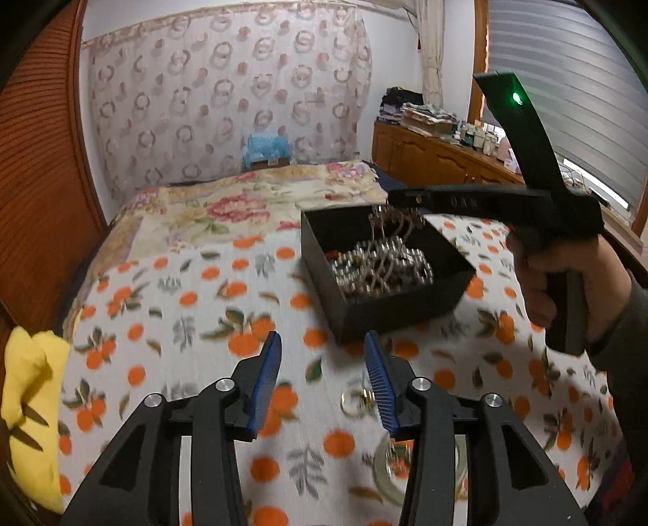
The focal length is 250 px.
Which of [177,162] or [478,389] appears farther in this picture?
[177,162]

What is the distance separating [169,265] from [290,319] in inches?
6.76

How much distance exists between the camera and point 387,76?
1656 millimetres

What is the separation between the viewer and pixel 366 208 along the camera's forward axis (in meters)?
0.27

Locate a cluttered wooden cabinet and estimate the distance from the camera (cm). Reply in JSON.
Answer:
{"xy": [437, 162], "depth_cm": 145.6}

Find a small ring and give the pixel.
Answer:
[356,400]

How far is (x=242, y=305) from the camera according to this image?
0.739 ft

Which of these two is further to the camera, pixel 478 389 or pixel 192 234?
pixel 192 234

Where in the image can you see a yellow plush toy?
(28, 404)

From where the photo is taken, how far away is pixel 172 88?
118.0 centimetres

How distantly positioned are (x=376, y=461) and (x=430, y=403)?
0.10 meters

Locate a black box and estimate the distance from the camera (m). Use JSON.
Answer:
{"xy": [405, 307], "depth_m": 0.186}

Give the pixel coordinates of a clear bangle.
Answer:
(382,469)

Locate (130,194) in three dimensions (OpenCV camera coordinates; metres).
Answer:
(-1.610, -0.674, 1.526)

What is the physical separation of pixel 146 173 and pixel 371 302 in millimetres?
2143

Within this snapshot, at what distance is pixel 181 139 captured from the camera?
1.48 m

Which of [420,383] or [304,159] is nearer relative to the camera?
[420,383]

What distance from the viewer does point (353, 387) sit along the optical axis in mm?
172

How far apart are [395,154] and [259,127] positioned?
113.7 cm

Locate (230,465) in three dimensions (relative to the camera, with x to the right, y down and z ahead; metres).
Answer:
(-0.025, 0.050, 0.048)

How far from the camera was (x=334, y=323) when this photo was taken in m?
0.20

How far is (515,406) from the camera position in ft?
0.48
